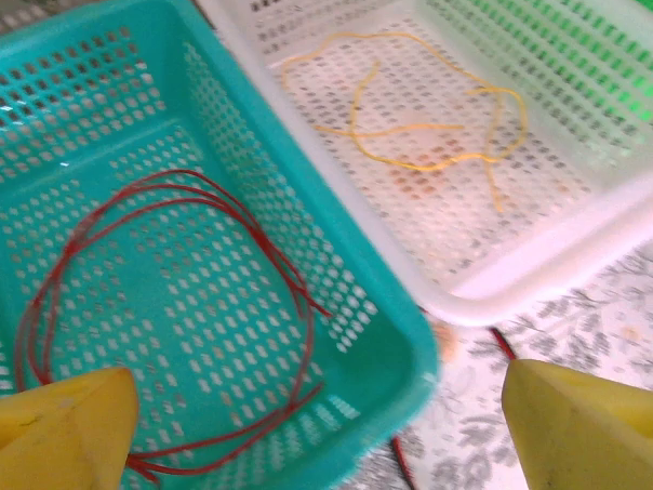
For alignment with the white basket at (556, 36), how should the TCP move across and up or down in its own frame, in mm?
198mm right; 66mm up
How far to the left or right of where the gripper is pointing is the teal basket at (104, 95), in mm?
177mm left
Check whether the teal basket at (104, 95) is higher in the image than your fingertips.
yes
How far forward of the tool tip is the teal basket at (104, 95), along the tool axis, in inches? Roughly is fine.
approximately 12in
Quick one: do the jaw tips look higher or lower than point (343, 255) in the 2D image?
lower
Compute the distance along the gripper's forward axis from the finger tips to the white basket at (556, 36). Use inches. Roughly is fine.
approximately 12in
